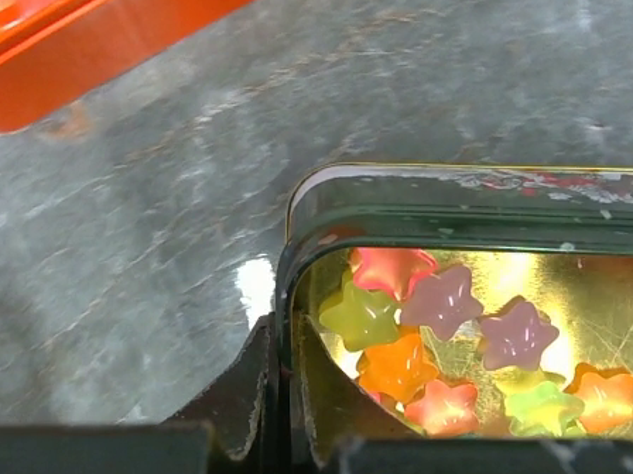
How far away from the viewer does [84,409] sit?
0.713ft

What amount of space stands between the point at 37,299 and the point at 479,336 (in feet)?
0.55

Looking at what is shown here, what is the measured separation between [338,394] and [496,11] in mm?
164

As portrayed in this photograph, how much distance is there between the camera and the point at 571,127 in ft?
0.67

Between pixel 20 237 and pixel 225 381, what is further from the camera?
pixel 20 237

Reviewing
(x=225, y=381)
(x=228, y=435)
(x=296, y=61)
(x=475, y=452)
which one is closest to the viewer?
(x=475, y=452)

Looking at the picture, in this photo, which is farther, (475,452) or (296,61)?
(296,61)

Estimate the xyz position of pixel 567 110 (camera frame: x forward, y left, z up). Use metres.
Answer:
(0.203, -0.090, 0.045)

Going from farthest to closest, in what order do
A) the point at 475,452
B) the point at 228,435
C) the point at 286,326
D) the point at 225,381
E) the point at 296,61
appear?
the point at 296,61, the point at 286,326, the point at 225,381, the point at 228,435, the point at 475,452

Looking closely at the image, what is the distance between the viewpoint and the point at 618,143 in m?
0.20

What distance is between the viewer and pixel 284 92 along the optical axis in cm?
20.5

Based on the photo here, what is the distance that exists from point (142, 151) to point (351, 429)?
0.530 feet

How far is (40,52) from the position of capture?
0.16 m

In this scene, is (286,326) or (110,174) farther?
(110,174)

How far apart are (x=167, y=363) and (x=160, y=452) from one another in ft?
0.63

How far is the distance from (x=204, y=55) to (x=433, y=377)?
0.14 meters

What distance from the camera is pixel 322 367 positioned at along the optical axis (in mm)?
104

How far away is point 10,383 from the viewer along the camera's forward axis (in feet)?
0.71

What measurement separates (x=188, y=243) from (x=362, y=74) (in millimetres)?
90

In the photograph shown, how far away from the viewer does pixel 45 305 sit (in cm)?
21.4

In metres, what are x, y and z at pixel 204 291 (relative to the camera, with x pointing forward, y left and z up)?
(0.212, 0.044, -0.021)

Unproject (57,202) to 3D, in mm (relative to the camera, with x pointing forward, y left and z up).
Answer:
(211, 101, 13)

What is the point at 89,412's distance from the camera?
217mm
